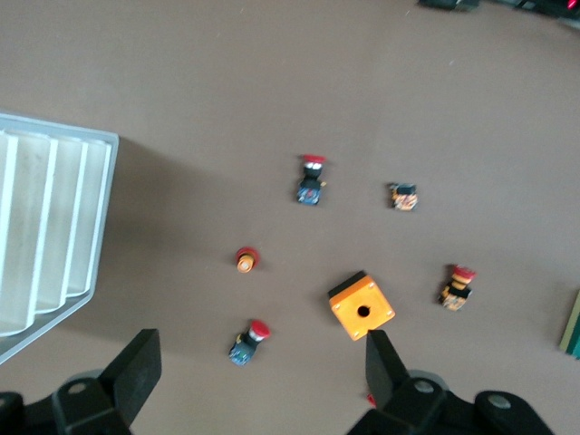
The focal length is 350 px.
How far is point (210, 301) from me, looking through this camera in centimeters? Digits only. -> 61.5
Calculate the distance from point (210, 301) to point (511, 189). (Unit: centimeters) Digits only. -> 55.7
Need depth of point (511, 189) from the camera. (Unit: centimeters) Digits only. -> 60.2
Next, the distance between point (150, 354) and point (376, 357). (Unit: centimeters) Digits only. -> 9.0
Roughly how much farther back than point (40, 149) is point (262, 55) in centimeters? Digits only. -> 13.9
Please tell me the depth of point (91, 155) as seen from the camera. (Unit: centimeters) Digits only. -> 51.6
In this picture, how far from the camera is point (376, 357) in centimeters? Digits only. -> 13.2
